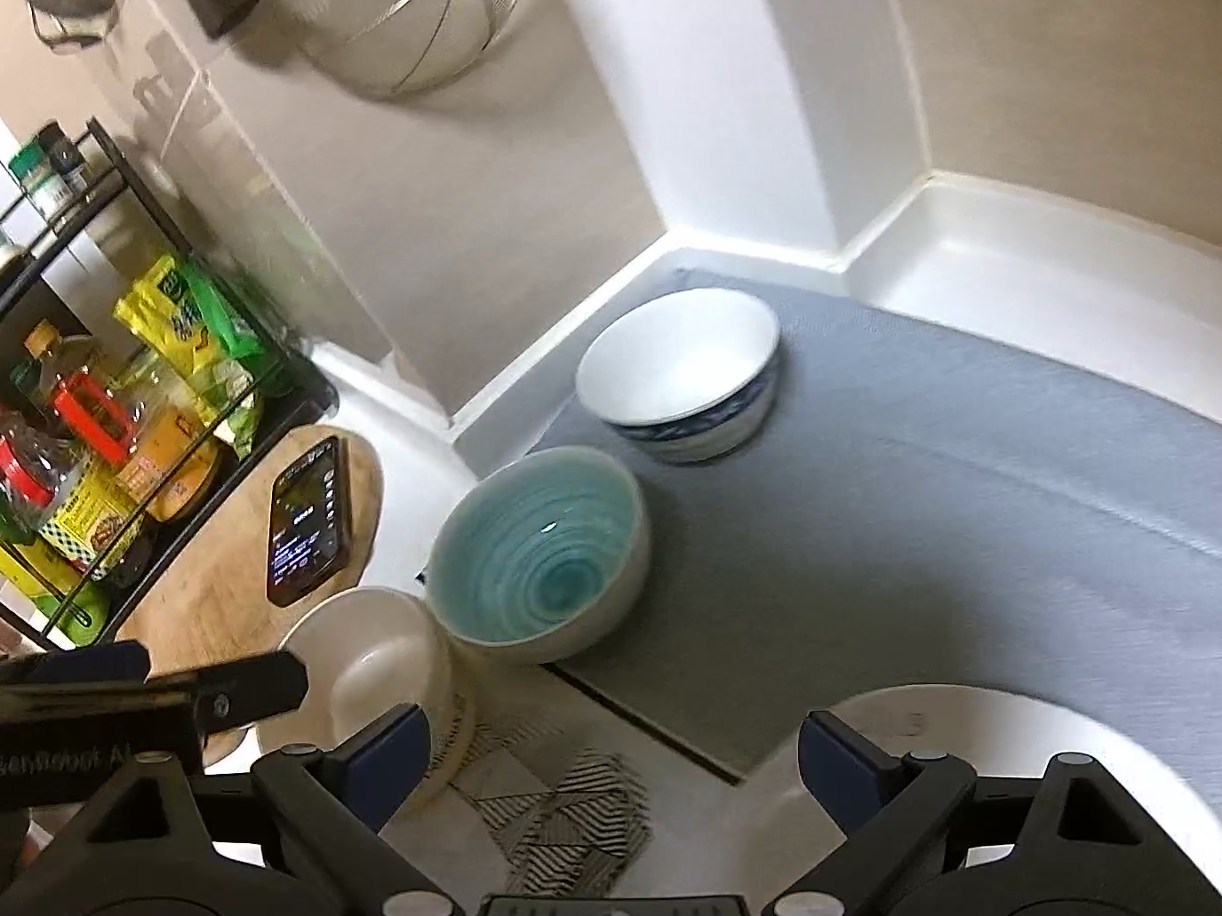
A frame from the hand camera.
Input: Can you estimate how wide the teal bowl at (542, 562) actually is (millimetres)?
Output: Around 120 mm
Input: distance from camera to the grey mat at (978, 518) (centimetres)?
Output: Around 29 cm
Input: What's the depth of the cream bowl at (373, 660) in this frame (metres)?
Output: Around 0.38 m
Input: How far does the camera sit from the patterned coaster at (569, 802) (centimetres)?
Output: Around 29 cm
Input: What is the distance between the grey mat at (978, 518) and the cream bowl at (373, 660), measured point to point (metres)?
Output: Around 0.34 m
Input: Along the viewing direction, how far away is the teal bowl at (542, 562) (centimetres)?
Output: Around 38 cm
